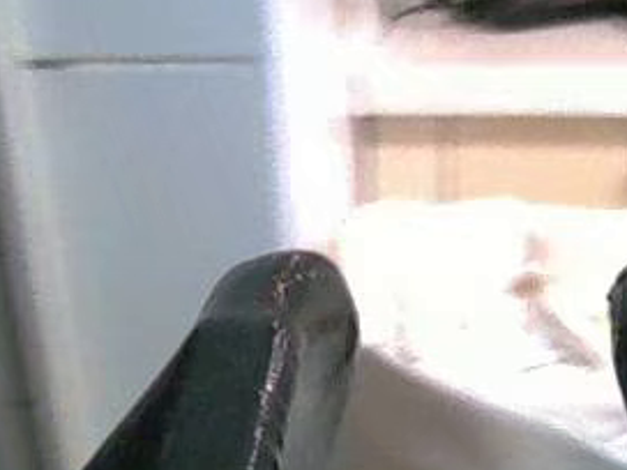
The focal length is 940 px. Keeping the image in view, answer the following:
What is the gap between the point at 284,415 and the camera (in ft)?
0.228

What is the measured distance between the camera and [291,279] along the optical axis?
0.089 meters

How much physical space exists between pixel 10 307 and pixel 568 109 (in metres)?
0.393

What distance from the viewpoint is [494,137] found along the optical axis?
678 millimetres

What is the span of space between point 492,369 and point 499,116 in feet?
1.042

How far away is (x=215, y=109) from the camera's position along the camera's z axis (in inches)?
17.77

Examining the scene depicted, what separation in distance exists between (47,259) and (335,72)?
0.626 feet

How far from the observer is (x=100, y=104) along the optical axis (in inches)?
17.98

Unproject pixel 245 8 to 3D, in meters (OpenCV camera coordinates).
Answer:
(-0.030, -0.103, 0.428)

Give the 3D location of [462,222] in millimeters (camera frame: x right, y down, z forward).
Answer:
(84, -7, 523)

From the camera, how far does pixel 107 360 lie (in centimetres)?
52.2

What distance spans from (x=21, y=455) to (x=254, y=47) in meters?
0.271

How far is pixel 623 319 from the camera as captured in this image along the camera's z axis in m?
0.098

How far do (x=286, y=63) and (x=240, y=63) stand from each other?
0.070 ft

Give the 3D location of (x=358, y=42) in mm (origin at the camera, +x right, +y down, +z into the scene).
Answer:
(31, -131, 633)

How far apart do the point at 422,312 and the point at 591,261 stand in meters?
0.135

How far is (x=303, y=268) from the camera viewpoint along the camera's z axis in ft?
0.307

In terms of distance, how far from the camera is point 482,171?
69.1cm
